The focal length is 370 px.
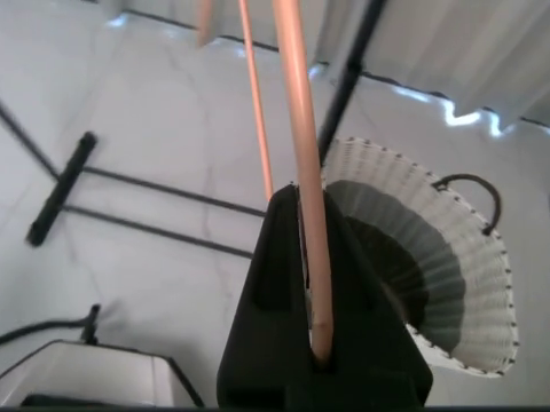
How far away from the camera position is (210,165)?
125.1 centimetres

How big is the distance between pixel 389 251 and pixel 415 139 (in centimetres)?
57.4

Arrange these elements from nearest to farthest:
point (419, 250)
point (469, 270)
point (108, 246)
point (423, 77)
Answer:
1. point (469, 270)
2. point (419, 250)
3. point (108, 246)
4. point (423, 77)

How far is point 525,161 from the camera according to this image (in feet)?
4.635

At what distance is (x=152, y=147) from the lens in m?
1.255

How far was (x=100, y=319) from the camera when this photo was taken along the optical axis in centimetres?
101.0

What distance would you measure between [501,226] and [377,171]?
0.698 m

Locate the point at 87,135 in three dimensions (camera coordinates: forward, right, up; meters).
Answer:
(1.198, -0.614, 0.231)

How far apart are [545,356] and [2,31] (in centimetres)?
217.6

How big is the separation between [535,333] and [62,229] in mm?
1476

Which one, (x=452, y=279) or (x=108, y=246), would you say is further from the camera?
(x=108, y=246)

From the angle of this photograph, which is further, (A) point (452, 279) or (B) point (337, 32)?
(B) point (337, 32)

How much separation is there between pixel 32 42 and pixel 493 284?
5.522 feet

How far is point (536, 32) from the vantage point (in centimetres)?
112.6

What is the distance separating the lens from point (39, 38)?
1387 mm

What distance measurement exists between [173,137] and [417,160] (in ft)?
2.873

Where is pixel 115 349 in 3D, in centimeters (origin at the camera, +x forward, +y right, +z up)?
(76.0, -33.3, -29.9)

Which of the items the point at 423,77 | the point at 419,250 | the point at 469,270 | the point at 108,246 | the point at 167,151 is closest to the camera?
the point at 469,270

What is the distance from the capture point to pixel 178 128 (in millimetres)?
1294

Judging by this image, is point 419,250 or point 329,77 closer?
point 419,250

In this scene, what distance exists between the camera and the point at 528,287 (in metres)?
1.202

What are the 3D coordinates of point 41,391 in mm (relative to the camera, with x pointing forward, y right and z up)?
(659, -425, -339)

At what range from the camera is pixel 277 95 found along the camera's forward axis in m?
1.403
